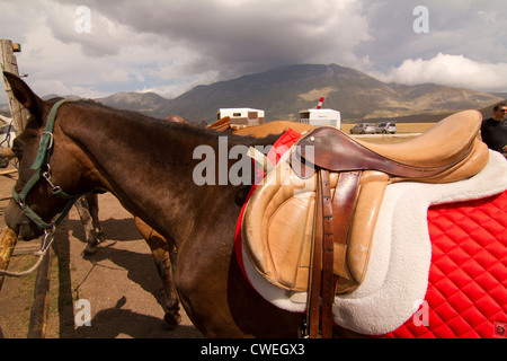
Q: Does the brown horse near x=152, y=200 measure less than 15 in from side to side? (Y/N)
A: N.
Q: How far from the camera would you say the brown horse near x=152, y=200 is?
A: About 35.6 in.
